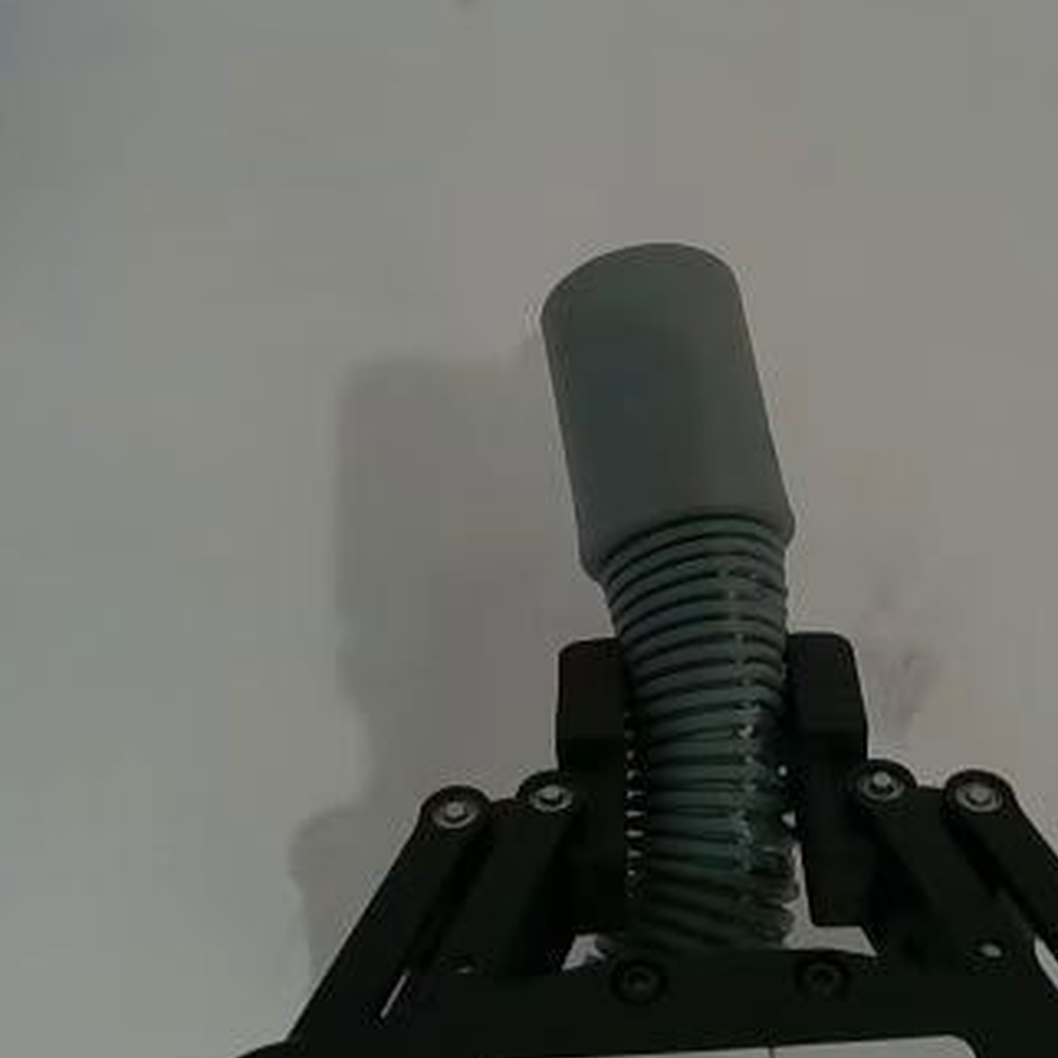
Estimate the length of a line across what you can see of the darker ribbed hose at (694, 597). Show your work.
Real span ≈ 2.2 cm
Edge pixels: (609, 609), (785, 586)
Apparent span = √((785 - 609)² + (609 - 586)²) = 177 px
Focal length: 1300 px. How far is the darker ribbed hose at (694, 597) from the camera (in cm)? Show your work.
Depth = focal length · real span / apparent span = 1300 · 2.2 / 177 = 16.2 cm
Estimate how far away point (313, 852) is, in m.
0.167
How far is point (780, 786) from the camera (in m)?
0.156
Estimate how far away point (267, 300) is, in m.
0.191
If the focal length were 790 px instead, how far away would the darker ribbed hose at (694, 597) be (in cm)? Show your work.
Depth = focal length · real span / apparent span = 790 · 2.2 / 177 = 9.8 cm
